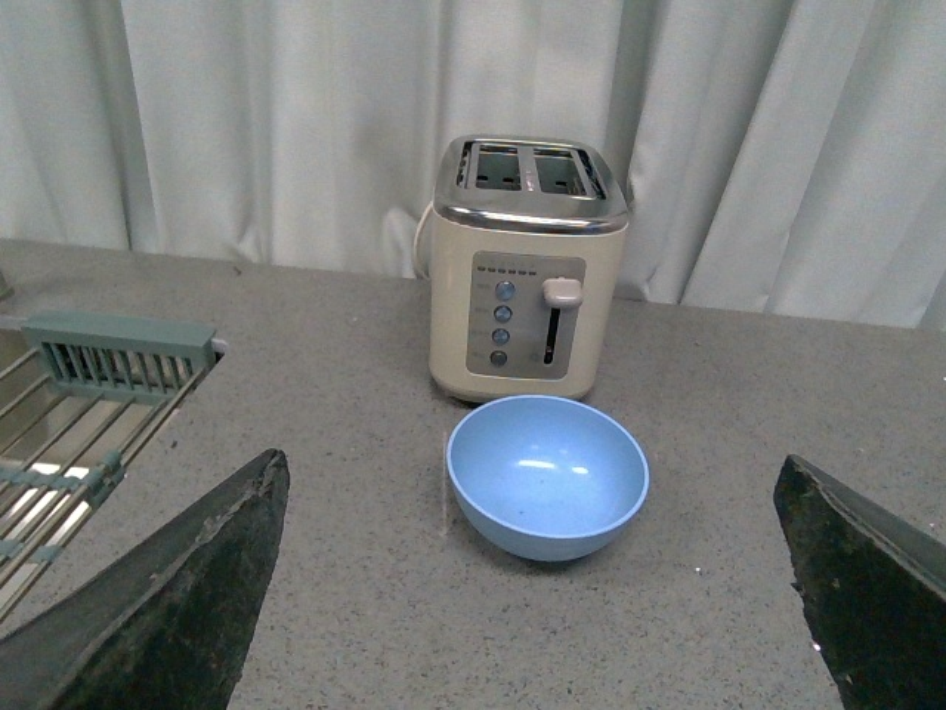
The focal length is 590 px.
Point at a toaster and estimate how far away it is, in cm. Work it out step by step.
Location: (529, 213)
Opposite edges: (430, 268), (618, 270)
Size in pixels = √((618 − 430)² + (270 − 268)²) = 188 px
Physical size ≈ 14.5 cm
Distance = focal length × physical size ÷ size in pixels = 590 × 14.5 ÷ 188 = 45.5 cm
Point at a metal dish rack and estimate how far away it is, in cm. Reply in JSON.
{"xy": [96, 380], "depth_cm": 62.8}
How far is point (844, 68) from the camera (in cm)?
55.3
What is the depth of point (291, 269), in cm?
75.4
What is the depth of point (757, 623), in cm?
35.9
